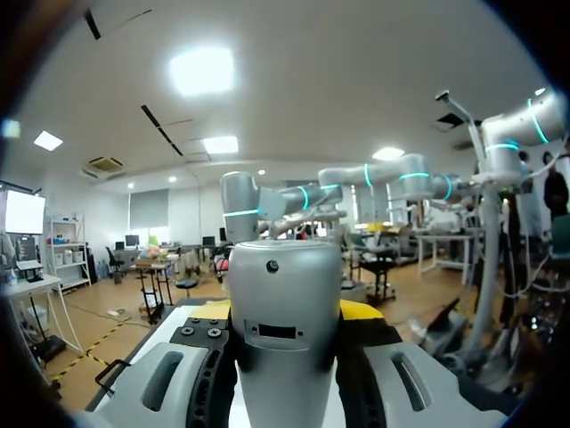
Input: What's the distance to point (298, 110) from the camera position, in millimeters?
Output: 2302
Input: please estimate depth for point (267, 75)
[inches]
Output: 61.1
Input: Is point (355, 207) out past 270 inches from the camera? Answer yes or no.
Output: No
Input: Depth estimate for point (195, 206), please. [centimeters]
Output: 467.6
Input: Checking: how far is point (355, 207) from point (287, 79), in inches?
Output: 151.8
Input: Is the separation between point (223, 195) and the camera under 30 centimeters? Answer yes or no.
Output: No
